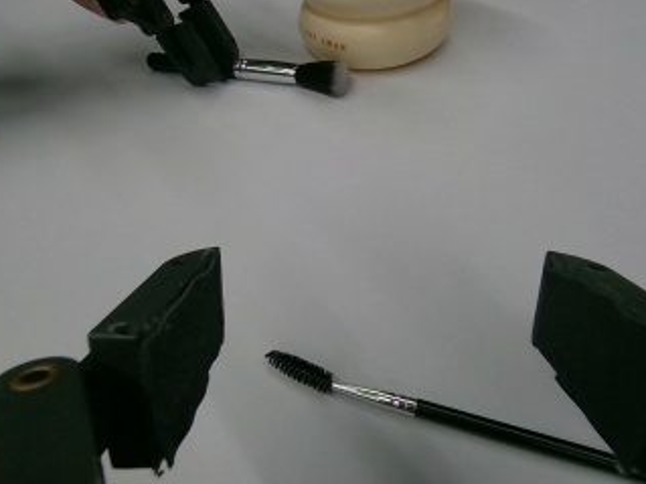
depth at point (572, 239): 0.182 m
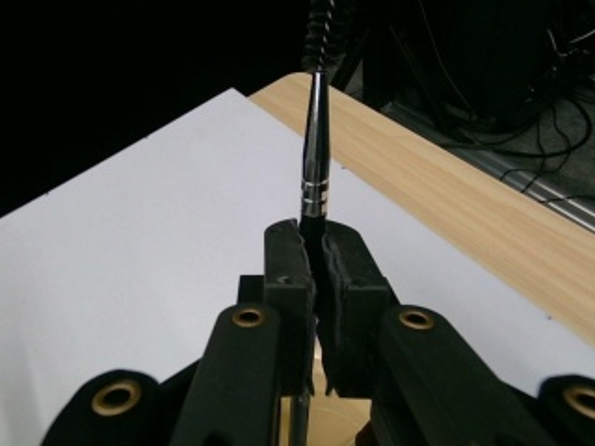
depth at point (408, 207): 0.378 m
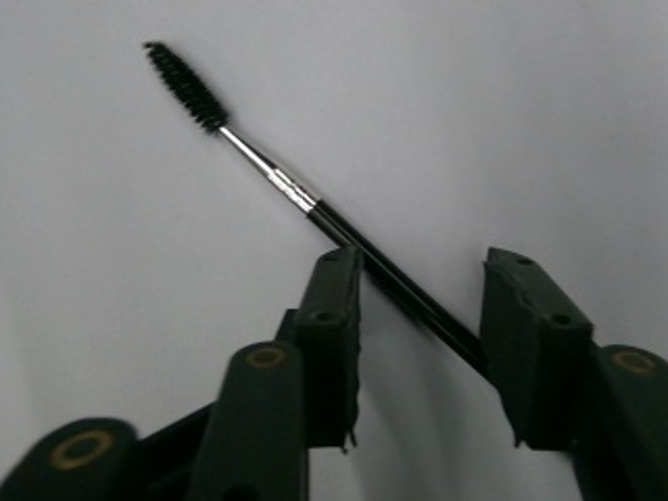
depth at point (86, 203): 0.117 m
